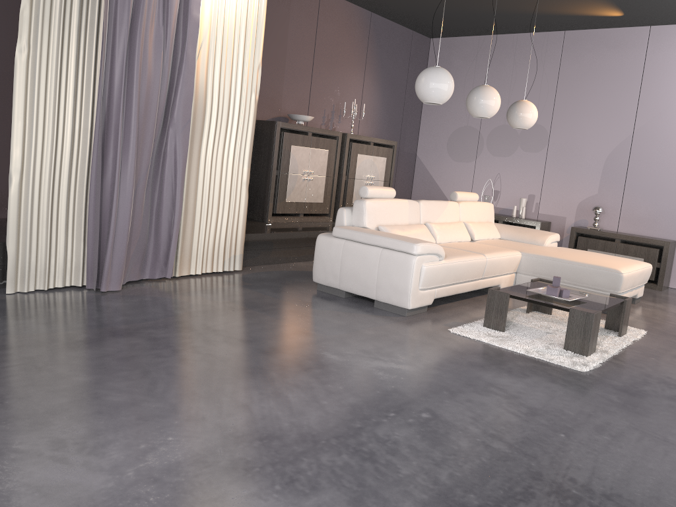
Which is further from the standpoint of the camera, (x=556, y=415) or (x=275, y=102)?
(x=275, y=102)

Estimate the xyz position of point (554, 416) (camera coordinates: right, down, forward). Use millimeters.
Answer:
(974, 863, 2634)

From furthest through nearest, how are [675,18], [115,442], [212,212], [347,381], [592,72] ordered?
[592,72]
[675,18]
[212,212]
[347,381]
[115,442]

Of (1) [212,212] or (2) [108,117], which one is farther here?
(1) [212,212]

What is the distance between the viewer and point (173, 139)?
4.17 metres

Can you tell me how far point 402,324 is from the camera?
3.90 meters

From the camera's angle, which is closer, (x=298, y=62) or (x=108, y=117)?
(x=108, y=117)

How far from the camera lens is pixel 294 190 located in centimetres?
644

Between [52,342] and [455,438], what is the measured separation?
1.96m

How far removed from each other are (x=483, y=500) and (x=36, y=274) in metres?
3.06

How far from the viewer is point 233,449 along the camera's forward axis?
6.66 ft

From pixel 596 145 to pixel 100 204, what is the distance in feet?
19.5

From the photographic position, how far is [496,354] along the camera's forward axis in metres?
3.47

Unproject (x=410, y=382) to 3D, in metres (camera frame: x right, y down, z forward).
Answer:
(0.36, 0.77, 2.85)

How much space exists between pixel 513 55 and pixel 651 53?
5.60ft

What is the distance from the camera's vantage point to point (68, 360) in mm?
2654

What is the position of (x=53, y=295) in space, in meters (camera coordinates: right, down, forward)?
(-1.79, 0.45, 3.68)

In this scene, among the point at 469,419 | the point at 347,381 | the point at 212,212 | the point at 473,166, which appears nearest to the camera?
the point at 469,419

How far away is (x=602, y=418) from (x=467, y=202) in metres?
3.47

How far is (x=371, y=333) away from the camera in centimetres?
362

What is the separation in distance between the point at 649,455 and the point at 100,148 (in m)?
3.39

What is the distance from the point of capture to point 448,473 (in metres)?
2.03

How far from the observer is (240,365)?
9.29ft
